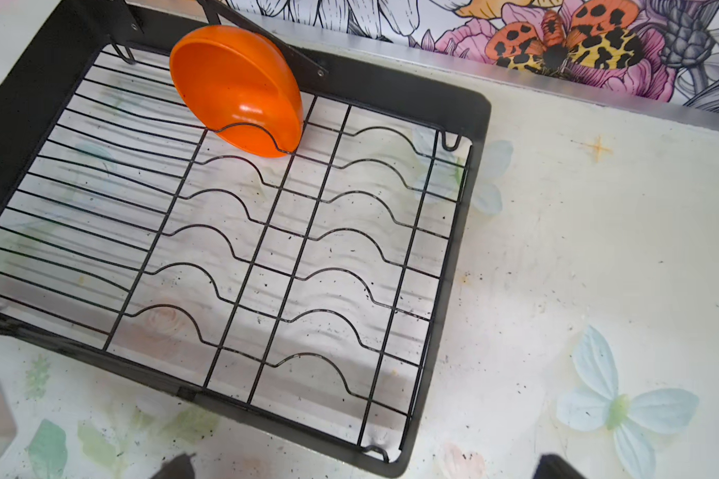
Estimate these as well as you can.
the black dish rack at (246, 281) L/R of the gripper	Left
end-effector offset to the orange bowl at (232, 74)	11 centimetres to the left, 10 centimetres up, 27 centimetres forward
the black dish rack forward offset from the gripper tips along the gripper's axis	21 centimetres
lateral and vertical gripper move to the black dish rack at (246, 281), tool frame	10 centimetres to the left, 5 centimetres down
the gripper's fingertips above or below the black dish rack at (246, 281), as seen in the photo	Below
